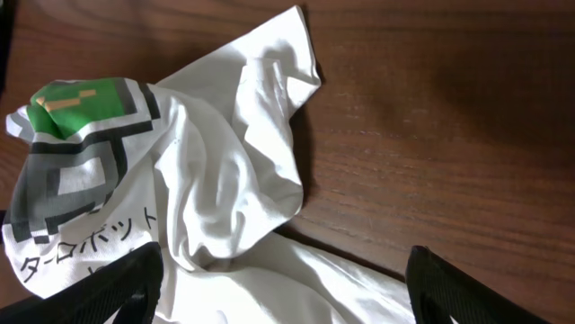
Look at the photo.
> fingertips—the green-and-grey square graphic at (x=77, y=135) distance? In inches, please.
Around 6.0 inches, I'd say.
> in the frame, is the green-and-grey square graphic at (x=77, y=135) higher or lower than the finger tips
In the frame, the green-and-grey square graphic at (x=77, y=135) appears higher than the finger tips.
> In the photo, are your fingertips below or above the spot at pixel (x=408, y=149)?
In the photo, the fingertips are below the spot at pixel (x=408, y=149).
